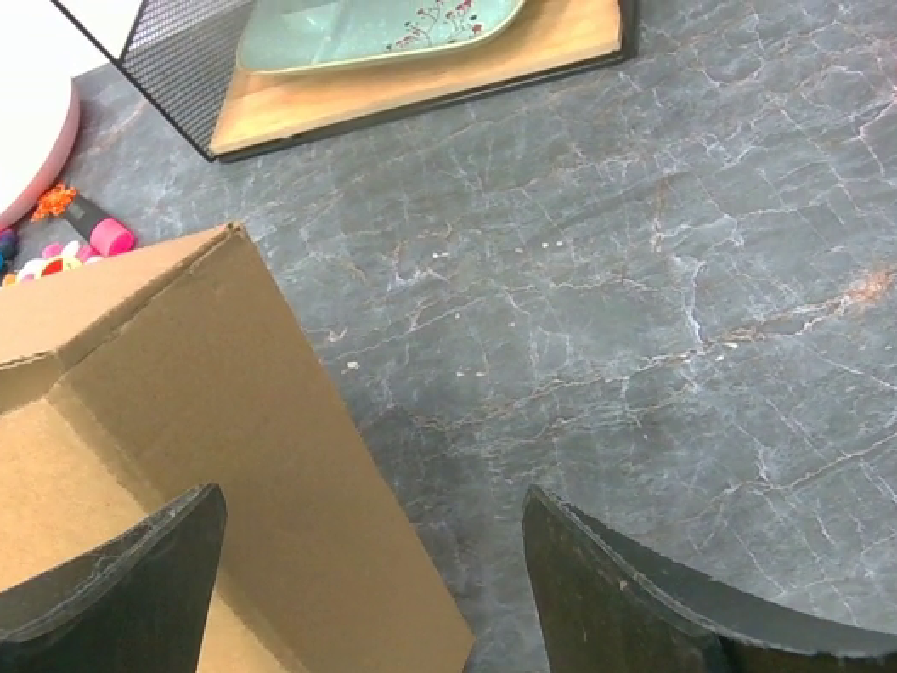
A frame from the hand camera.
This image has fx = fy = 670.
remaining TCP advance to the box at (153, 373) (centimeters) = 2.0
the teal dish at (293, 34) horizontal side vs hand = left
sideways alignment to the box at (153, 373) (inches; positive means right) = -1.9
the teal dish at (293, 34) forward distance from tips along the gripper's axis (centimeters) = 40.5
